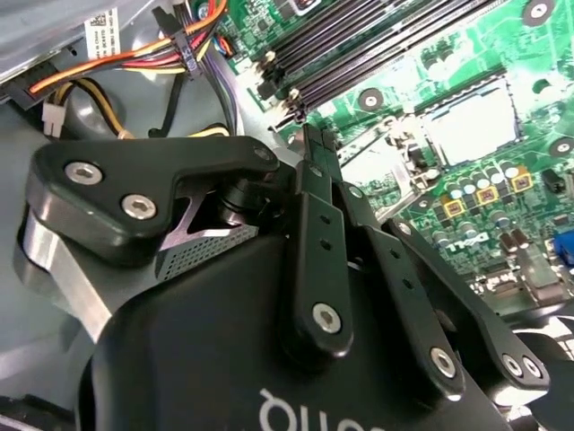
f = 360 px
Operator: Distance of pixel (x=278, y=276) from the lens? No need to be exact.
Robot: 8 cm
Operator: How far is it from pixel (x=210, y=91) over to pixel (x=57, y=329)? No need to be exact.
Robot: 14 cm
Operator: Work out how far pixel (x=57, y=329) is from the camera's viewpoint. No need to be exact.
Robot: 16 cm
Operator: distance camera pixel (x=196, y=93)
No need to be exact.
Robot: 19 cm
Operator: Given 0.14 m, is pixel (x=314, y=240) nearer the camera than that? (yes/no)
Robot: Yes
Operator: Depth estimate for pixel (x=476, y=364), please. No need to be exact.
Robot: 9 cm
